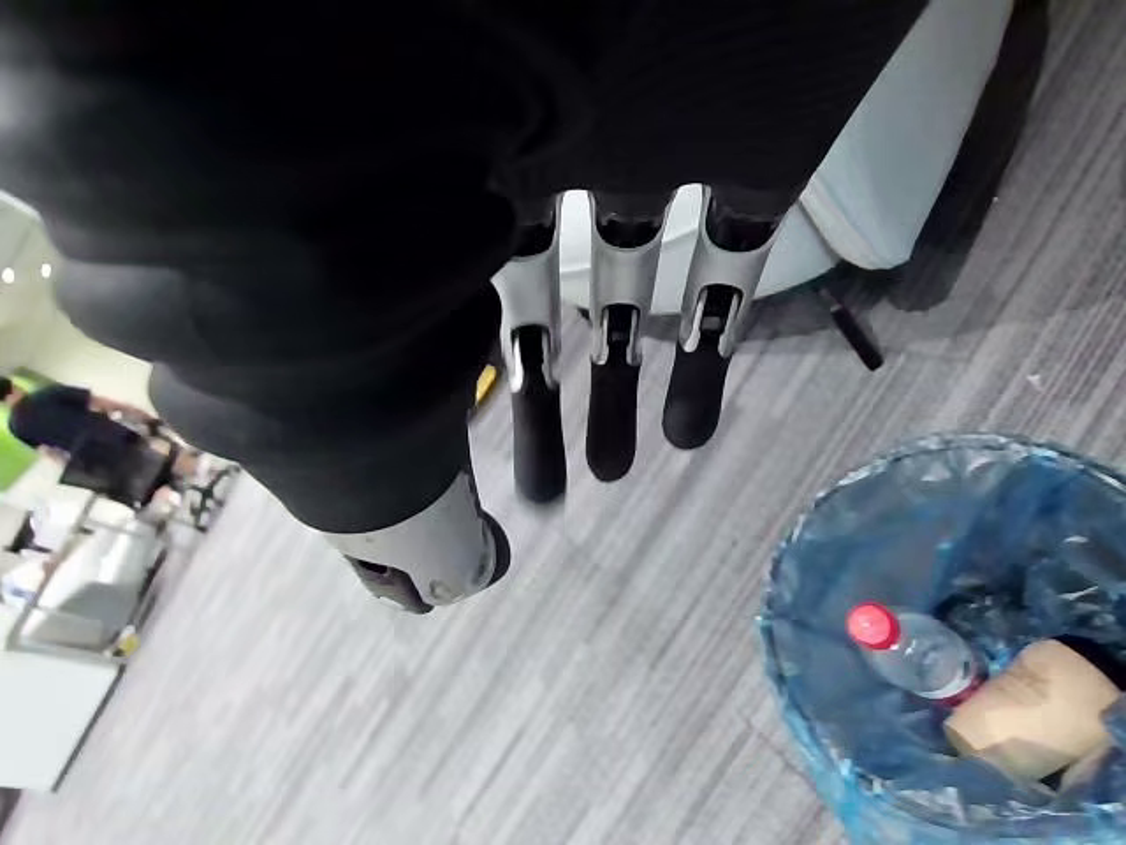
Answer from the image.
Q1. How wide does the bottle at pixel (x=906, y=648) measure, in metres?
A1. The bottle at pixel (x=906, y=648) has a width of 0.060 metres.

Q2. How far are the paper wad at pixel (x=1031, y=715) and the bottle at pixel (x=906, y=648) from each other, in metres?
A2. The distance from the paper wad at pixel (x=1031, y=715) to the bottle at pixel (x=906, y=648) is 0.077 metres.

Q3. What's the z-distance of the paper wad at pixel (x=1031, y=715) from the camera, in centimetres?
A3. The paper wad at pixel (x=1031, y=715) has a depth from the camera of 33.7 centimetres.

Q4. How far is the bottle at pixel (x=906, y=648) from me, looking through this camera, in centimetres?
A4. Measured from the camera, the bottle at pixel (x=906, y=648) is 39.6 centimetres away.

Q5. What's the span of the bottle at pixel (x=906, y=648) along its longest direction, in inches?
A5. The span of the bottle at pixel (x=906, y=648) along its longest direction is 4.1 inches.

